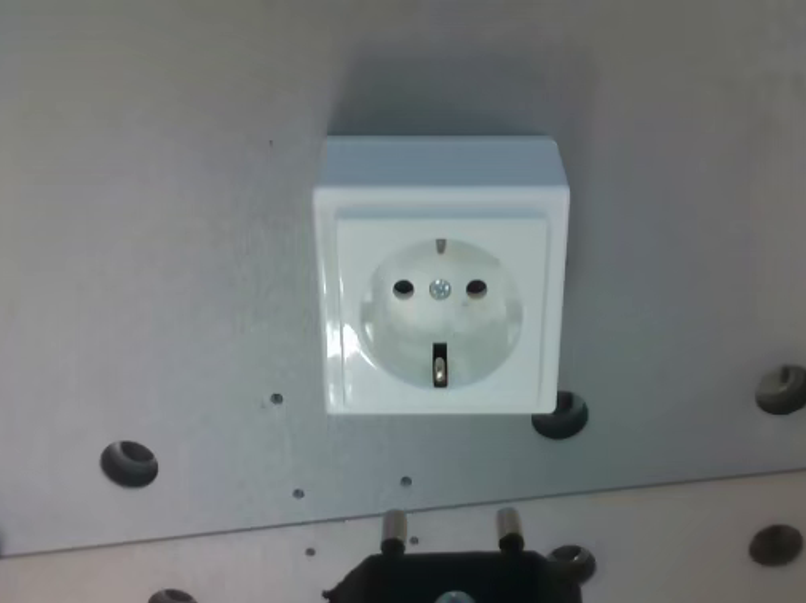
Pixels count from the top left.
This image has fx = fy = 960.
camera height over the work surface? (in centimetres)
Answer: 26.4 cm
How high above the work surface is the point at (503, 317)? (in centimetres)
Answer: 4.2 cm
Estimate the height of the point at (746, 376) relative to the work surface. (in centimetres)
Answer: 0.0 cm
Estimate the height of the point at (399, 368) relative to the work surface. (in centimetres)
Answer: 4.9 cm
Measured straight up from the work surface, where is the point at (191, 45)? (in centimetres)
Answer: 0.0 cm
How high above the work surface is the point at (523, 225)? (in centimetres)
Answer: 5.1 cm
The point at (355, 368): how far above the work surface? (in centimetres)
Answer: 5.1 cm
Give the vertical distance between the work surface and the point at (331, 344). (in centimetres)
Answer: 5.0 cm
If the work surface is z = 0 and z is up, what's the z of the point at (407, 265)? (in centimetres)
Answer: 4.3 cm
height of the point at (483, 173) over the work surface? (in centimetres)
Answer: 3.7 cm
